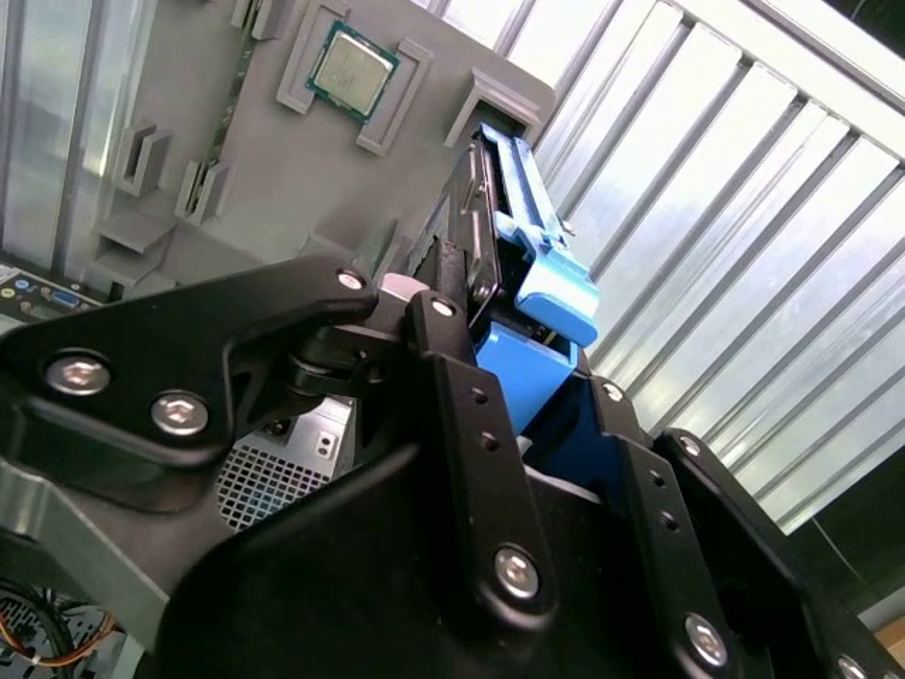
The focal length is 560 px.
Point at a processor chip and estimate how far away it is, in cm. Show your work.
Location: (354, 70)
Edge pixels: (321, 52), (382, 91)
Size in the image = √((382 − 321)² + (91 − 52)²) = 72 px
Real size ≈ 3.5 cm
Distance from the camera = focal length × real size ÷ size in the image = 560 × 3.5 ÷ 72 = 27.2 cm
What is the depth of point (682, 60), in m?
0.300
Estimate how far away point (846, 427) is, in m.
0.424
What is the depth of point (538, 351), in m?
0.123
